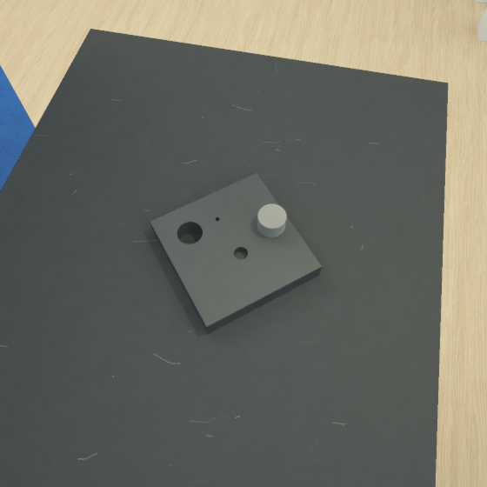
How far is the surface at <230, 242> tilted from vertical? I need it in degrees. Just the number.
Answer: 90
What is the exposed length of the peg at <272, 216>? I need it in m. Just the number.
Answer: 0.019
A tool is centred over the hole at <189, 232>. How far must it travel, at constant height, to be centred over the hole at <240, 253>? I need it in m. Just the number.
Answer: 0.062
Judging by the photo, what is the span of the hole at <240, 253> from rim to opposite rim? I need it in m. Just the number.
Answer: 0.015
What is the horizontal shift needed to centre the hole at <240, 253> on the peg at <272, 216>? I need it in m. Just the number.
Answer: 0.049
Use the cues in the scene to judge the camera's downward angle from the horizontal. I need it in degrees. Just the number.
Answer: 62
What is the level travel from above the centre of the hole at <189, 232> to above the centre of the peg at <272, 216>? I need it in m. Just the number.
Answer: 0.091
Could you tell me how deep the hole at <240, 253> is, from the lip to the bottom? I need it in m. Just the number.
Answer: 0.010
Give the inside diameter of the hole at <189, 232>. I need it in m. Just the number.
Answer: 0.029
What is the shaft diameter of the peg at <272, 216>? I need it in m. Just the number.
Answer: 0.031
